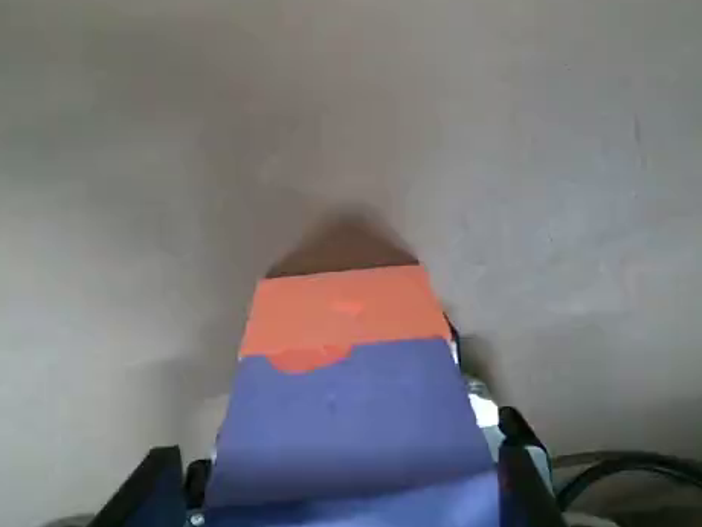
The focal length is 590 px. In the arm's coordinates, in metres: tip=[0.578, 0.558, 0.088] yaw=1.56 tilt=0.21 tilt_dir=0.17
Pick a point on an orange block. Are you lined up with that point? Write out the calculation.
Orange block: at (344, 309)
Where the gripper would land: (345, 457)
Offset right in the image ~ 0.000 m
Offset up in the image ~ 0.022 m
Image right, in the arm's axes = (cos(yaw), sin(yaw)) = (cos(1.56), sin(1.56)) = (0.011, 1.000)
Image up, in the arm's axes = (-sin(yaw), cos(yaw)) = (-1.000, 0.011)
Move = offset right * image right + offset up * image up = 0.000 * (0.011, 1.000) + 0.022 * (-1.000, 0.011) = (-0.022, 0.000) m
New position = tip + move = (0.578, 0.558) + (-0.022, 0.000) = (0.556, 0.558) m
Length of the move = sqrt((-0.022)**2 + 0.000**2) = 0.022 m
Lined up (within 0.02 m)? 0.022 >= 0.02, so no
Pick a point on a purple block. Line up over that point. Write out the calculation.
Purple block: at (347, 446)
Where the gripper would land: (345, 457)
Offset right in the image ~ 0.002 m
Offset up in the image ~ 0.019 m
Image right, in the arm's axes = (cos(yaw), sin(yaw)) = (cos(1.56), sin(1.56)) = (0.011, 1.000)
Image up, in the arm's axes = (-sin(yaw), cos(yaw)) = (-1.000, 0.011)
Move = offset right * image right + offset up * image up = 0.002 * (0.011, 1.000) + 0.019 * (-1.000, 0.011) = (-0.019, 0.002) m
New position = tip + move = (0.578, 0.558) + (-0.019, 0.002) = (0.559, 0.560) m
Length of the move = sqrt((-0.019)**2 + 0.002**2) = 0.019 m
Lined up before moving (within 0.02 m)? 0.019 < 0.02, so yes
